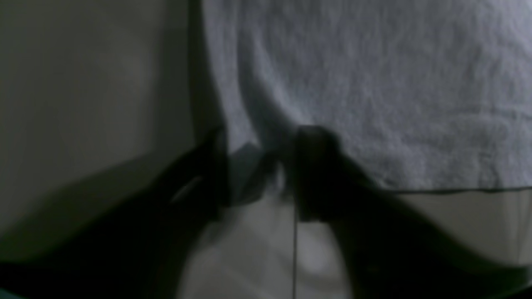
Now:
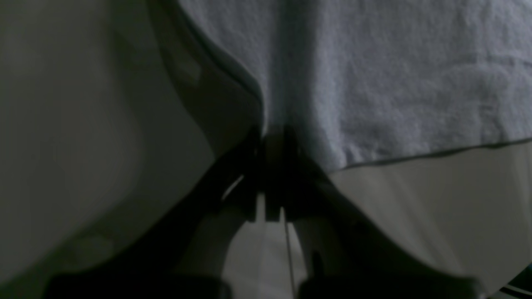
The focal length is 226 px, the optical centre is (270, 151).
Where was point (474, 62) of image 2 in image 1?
[477, 112]
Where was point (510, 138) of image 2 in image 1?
[504, 185]
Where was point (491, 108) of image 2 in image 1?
[489, 155]
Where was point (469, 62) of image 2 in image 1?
[474, 112]
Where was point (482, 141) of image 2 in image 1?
[479, 185]
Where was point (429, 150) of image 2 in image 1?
[432, 187]
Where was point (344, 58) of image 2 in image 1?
[365, 93]
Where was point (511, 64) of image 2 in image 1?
[513, 118]
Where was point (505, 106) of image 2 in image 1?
[501, 156]
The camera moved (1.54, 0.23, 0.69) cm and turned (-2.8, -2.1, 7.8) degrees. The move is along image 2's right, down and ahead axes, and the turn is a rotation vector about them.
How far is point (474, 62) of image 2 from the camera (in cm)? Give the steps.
In image 1: (477, 112)
Lens distortion: small
With the camera's turn undone = (477, 112) rotated by (2.8, 2.1, -7.8) degrees = (487, 69)
Disparity in x = 487 - 474 = 13 px
Pixels from centre = 487 - 270 = 217 px
Depth = (focal length × move right - pixels from centre × move ahead) / disparity = (226 × 1.54 - 217 × 0.69) / 13 = (348.04 - 149.73) / 13 = 198.31 / 13 = 15.3 cm
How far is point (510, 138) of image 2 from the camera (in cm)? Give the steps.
In image 1: (504, 185)
Lens distortion: too large to triangulate
Depth ≈ 15.9 cm
